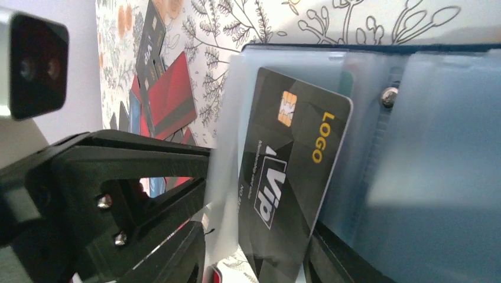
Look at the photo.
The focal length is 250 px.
**Please say distance from gripper finger tip until the black credit card at (299,112).**
48 millimeters

